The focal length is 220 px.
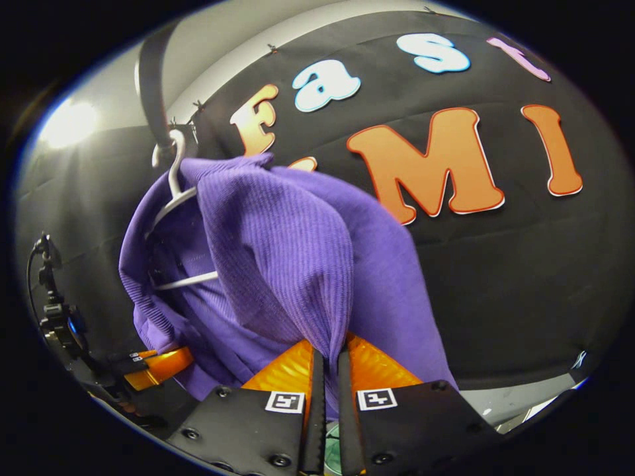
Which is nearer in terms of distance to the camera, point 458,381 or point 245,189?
point 245,189

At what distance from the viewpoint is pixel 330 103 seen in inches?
21.59

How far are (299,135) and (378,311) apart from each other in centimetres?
67.6

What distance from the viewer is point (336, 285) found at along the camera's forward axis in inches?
4.13

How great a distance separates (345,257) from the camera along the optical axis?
110mm

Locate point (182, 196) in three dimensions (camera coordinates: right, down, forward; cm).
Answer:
(-14.5, -5.1, 19.1)

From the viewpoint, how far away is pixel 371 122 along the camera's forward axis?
0.509 metres

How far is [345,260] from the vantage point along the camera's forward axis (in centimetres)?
10.9

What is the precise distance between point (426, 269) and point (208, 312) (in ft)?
1.960

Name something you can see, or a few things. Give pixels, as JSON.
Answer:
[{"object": "green hamper", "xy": [331, 437]}]

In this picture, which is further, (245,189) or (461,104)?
(461,104)

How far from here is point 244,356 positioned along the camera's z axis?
230mm

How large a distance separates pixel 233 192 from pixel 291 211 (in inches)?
1.67

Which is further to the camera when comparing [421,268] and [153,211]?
[421,268]

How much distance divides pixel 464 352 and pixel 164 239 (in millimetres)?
1081

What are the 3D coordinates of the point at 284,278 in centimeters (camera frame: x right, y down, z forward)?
(-1.9, 2.6, 11.6)

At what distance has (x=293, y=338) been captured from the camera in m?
0.135

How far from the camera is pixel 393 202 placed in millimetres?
557
